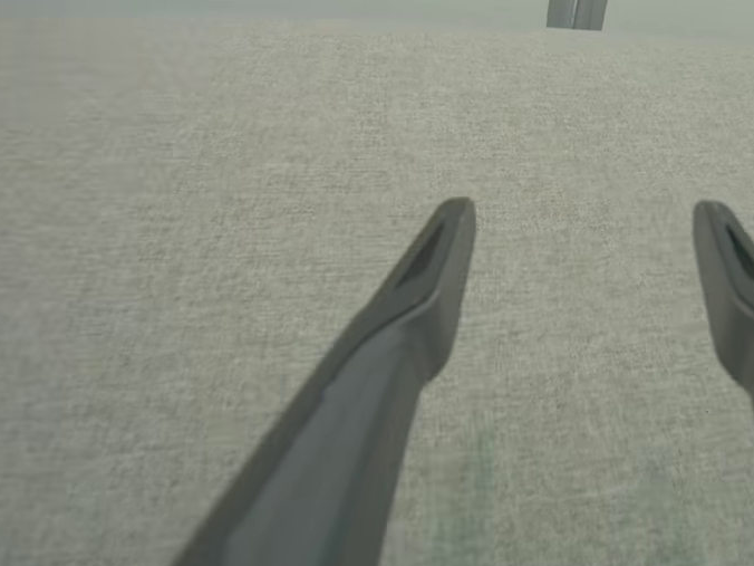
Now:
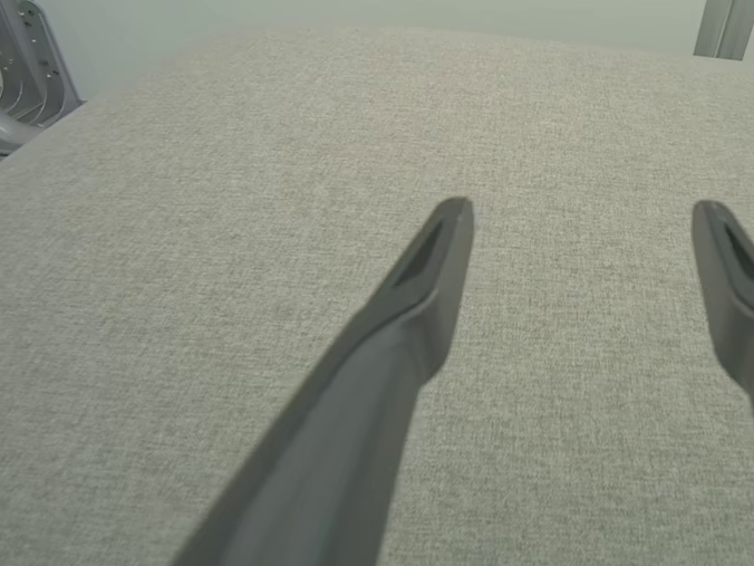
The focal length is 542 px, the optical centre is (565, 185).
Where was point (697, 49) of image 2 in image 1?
[552, 8]
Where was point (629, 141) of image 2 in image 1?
[412, 177]
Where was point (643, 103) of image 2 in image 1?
[443, 107]
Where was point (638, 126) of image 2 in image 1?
[429, 149]
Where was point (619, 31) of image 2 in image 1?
out of view
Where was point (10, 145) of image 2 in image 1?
out of view
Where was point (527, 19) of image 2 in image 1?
out of view
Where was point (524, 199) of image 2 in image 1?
[207, 320]
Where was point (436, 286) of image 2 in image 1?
on the gripper
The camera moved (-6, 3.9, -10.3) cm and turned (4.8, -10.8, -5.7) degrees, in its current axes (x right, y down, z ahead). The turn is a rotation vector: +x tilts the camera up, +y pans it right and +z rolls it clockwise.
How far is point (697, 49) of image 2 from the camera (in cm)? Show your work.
In image 1: (552, 8)
Lens distortion: small
Without the rotation = (552, 8) rotated by (-4.8, 10.8, 5.7) degrees = (669, 59)
Parallax in x = 669 − 697 = -28 px
Pixels from centre = 669 − 565 = 104 px
Depth = (focal length × move right − pixels from centre × move ahead) ÷ parallax = (542 × (-6) − 104 × (-10.3)) ÷ (-28) = (-3252 − (-1071.2)) ÷ (-28) = -2180.8 ÷ (-28) = 77.9 cm
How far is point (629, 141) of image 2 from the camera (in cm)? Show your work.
In image 1: (412, 177)
Lens distortion: small
Without the rotation = (412, 177) rotated by (-4.8, 10.8, 5.7) degrees = (517, 212)
Parallax in x = 517 − 629 = -112 px
Pixels from centre = 517 − 565 = -48 px
Depth = (focal length × move right − pixels from centre × move ahead) ÷ parallax = (542 × (-6) − (-48) × (-10.3)) ÷ (-112) = (-3252 − 494.4) ÷ (-112) = -3746.4 ÷ (-112) = 33.5 cm
